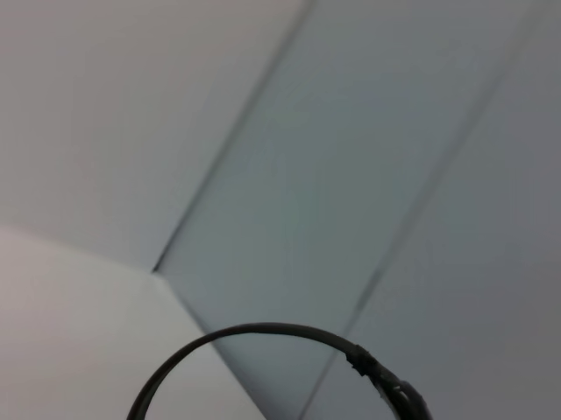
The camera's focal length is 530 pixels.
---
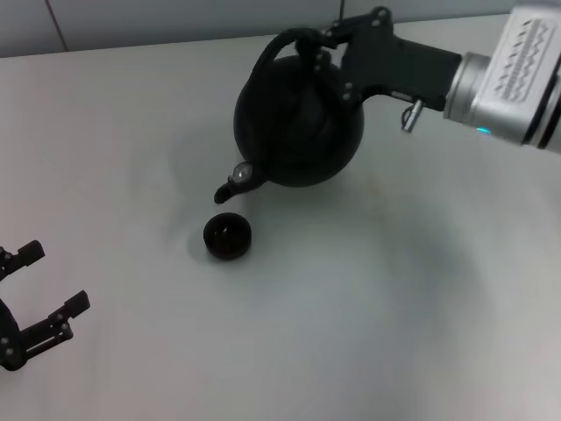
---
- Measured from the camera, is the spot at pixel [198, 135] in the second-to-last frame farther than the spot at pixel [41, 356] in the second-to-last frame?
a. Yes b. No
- a.
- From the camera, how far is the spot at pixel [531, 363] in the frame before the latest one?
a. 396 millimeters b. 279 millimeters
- a.
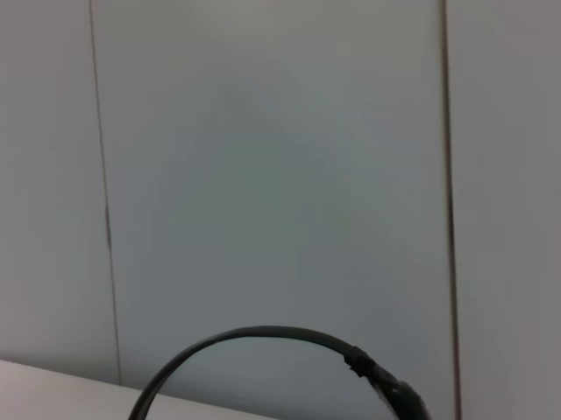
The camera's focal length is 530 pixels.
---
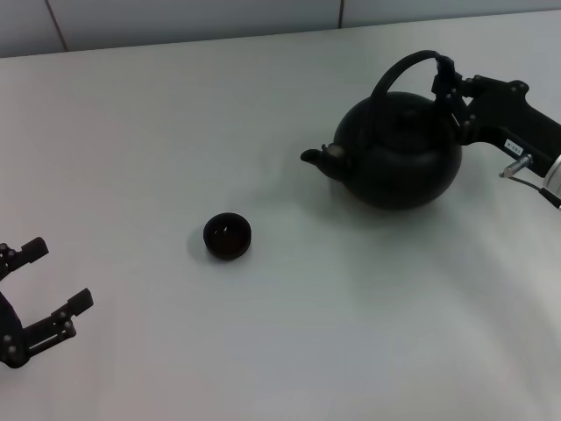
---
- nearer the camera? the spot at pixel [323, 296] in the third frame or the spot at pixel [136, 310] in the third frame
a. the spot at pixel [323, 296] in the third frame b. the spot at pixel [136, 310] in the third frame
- a.
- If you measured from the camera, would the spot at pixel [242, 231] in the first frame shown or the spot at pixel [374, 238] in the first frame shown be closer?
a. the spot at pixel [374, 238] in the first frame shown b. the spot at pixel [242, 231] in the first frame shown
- a.
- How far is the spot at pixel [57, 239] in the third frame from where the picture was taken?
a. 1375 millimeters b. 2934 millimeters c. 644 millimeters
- c.
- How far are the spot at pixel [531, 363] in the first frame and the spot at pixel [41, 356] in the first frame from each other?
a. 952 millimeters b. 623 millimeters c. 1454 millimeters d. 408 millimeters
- d.
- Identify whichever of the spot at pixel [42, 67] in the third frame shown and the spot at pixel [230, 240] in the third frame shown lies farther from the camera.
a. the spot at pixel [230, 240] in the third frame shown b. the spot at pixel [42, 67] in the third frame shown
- b.
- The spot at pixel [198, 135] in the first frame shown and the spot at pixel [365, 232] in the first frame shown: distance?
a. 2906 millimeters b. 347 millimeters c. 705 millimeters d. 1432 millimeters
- b.
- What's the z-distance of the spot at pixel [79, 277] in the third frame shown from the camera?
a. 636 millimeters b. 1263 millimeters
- a.
